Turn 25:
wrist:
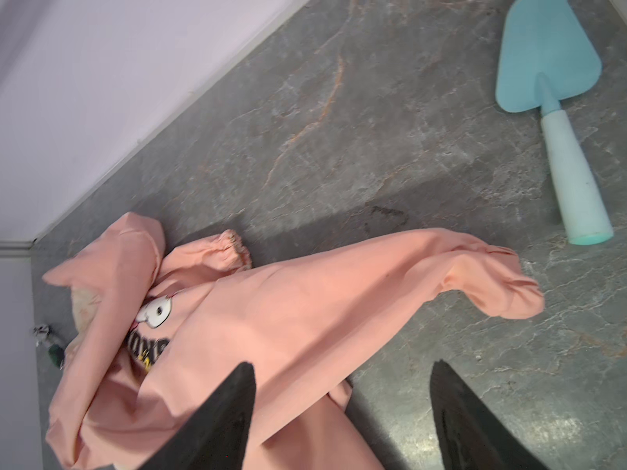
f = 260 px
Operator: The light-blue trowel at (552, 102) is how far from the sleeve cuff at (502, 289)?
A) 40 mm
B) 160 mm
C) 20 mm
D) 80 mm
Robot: B
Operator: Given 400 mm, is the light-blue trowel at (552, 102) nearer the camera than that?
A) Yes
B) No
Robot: A
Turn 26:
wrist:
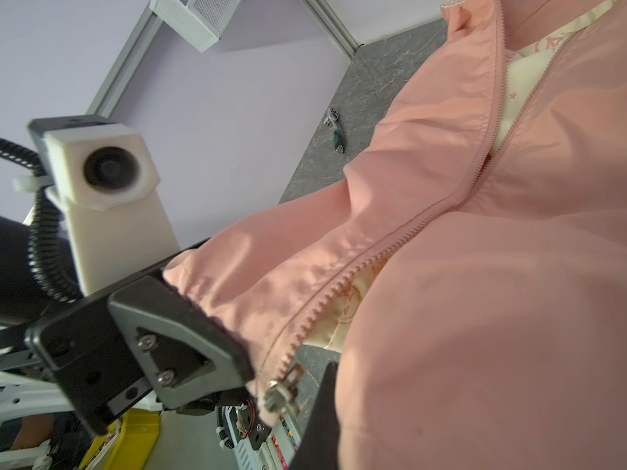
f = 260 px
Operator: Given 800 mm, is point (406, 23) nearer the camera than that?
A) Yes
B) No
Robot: A
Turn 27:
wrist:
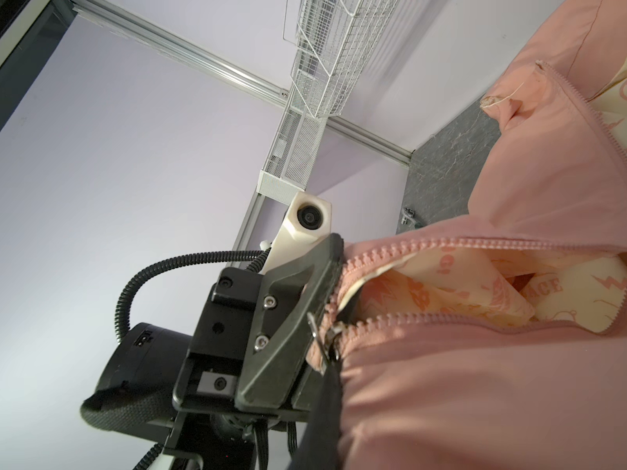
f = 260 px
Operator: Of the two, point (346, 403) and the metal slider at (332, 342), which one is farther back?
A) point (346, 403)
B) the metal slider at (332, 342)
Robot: B
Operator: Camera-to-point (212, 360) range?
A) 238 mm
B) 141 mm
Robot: B
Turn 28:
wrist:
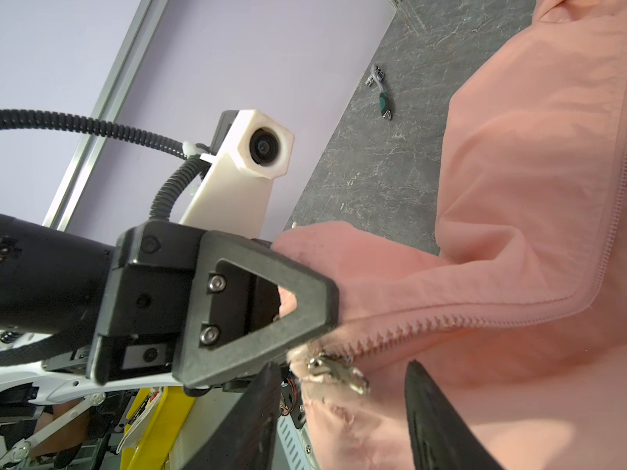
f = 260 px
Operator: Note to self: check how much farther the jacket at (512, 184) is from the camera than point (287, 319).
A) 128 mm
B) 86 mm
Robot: A
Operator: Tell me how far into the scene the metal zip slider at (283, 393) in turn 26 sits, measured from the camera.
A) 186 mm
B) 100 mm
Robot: B
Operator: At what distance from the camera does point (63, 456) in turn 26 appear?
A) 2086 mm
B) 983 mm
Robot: B
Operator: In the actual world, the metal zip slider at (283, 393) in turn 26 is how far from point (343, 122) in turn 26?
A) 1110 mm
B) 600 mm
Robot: B
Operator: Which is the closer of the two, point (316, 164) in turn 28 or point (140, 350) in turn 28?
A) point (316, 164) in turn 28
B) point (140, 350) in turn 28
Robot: B
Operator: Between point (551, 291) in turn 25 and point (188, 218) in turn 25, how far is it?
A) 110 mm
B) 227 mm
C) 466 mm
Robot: C
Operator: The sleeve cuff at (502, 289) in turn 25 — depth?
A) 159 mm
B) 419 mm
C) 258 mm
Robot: A
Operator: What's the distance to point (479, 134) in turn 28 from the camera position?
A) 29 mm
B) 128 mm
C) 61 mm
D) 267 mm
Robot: D
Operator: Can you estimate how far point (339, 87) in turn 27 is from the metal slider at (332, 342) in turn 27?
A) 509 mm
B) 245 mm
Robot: A
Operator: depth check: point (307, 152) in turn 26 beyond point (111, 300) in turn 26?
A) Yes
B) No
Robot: A
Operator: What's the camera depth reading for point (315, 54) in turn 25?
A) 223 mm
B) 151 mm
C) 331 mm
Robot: C
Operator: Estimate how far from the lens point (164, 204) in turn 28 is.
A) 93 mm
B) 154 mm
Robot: B
